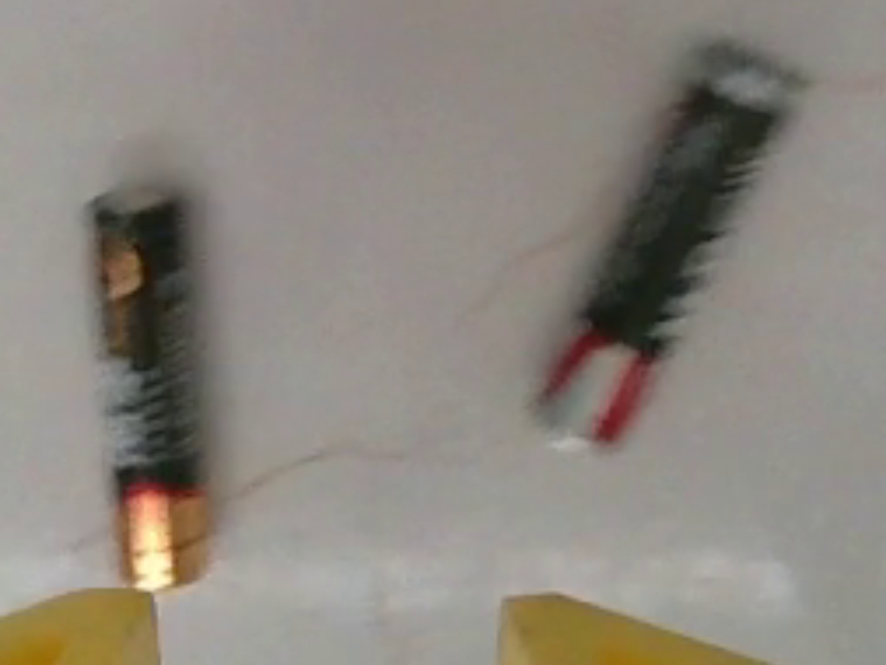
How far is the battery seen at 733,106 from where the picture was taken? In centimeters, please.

13.1 cm

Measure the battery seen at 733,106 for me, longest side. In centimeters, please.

4.4 cm

